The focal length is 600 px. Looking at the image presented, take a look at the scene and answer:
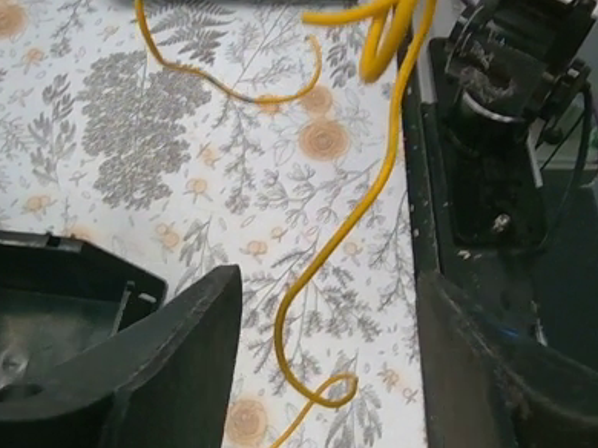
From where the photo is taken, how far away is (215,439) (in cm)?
11.7

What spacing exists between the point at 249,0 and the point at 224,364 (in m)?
0.481

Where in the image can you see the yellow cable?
(387, 166)

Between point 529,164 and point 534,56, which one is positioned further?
point 529,164

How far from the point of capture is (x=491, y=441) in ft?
0.253

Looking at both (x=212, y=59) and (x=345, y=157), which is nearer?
(x=345, y=157)

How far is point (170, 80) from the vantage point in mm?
502

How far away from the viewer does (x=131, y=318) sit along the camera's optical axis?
0.374m

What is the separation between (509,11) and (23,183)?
1.188 ft

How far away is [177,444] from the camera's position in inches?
3.47

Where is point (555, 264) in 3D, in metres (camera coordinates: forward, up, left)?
(0.431, -0.030, -0.188)

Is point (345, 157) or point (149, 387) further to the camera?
point (345, 157)

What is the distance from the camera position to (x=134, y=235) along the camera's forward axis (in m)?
0.439

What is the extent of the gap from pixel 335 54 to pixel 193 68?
121mm

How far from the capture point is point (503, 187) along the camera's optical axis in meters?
0.448

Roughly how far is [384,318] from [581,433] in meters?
0.368

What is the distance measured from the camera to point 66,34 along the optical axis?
0.524m

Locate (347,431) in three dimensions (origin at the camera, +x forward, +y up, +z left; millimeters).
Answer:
(379, -130, -31)
